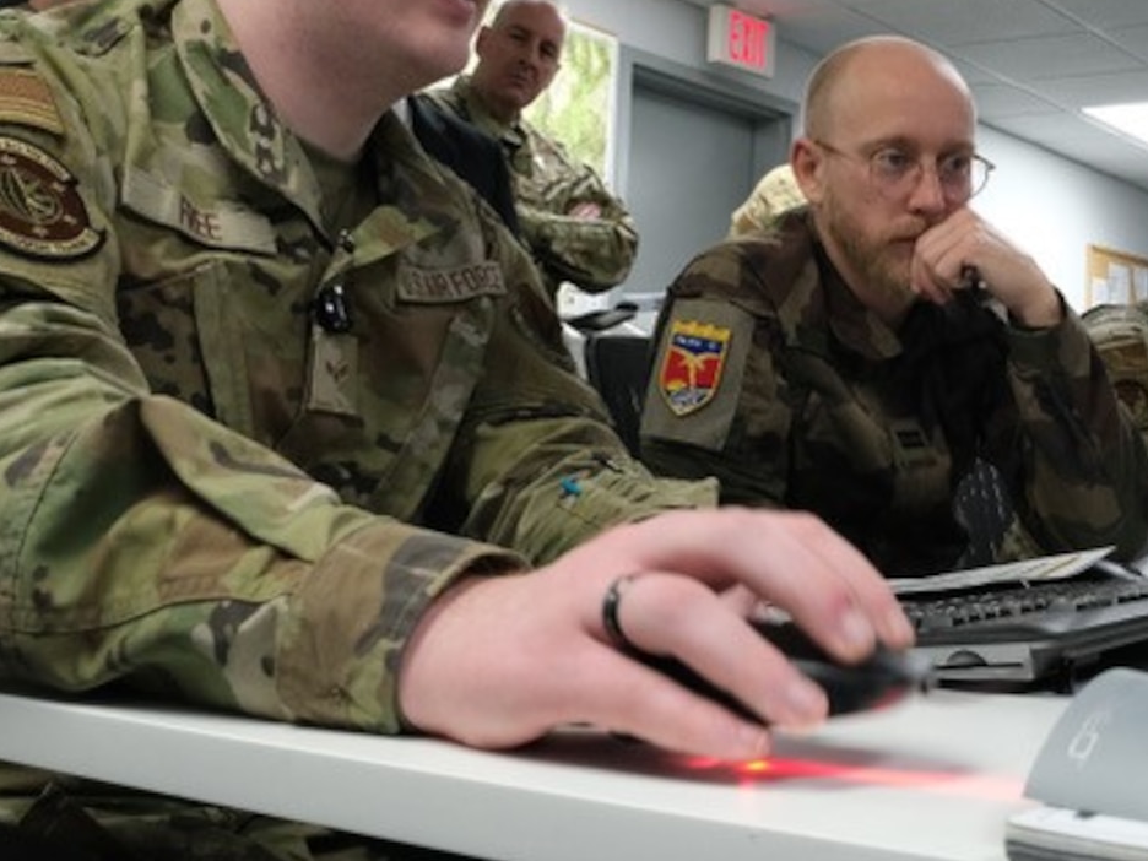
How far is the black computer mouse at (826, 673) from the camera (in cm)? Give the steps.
Edge pixels: (652, 669), (903, 654)
True size ≈ 8.5 cm
Apparent size = √((903 − 652)² + (669 − 654)²) = 251 px
Focal length ≈ 1590 px
Depth = focal length × true size ÷ apparent size = 1590 × 8.5 ÷ 251 = 53.8 cm
